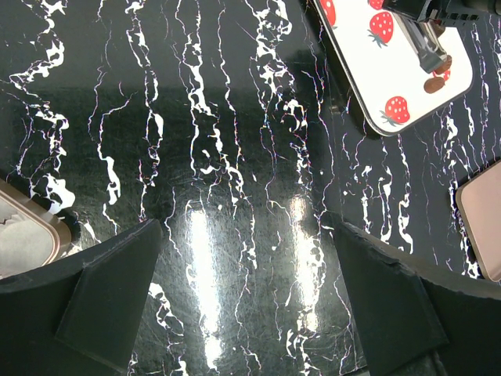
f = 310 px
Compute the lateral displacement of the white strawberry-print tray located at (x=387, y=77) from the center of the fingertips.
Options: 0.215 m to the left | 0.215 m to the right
0.215 m to the right

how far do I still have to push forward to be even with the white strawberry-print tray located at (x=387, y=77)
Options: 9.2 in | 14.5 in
14.5 in

